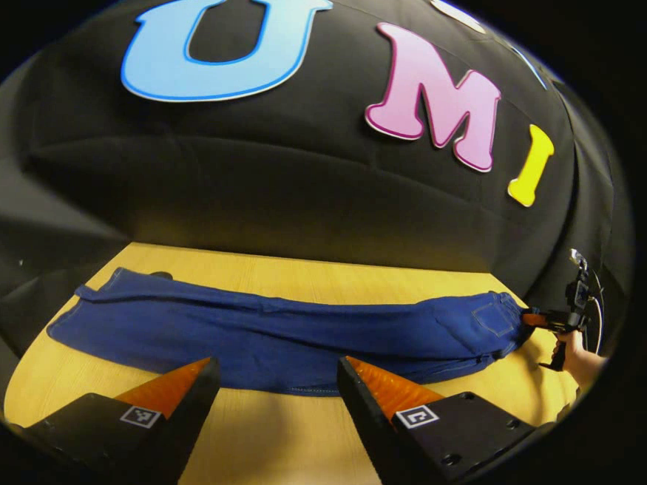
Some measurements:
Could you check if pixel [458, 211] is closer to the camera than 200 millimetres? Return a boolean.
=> False
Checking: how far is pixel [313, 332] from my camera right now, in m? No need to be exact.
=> 0.35 metres.
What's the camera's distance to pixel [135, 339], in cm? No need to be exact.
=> 22 centimetres.
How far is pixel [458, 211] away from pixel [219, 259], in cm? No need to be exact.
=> 58 centimetres.
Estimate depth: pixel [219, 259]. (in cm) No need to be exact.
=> 48 centimetres.
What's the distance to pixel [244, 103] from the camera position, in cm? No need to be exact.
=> 28 centimetres.
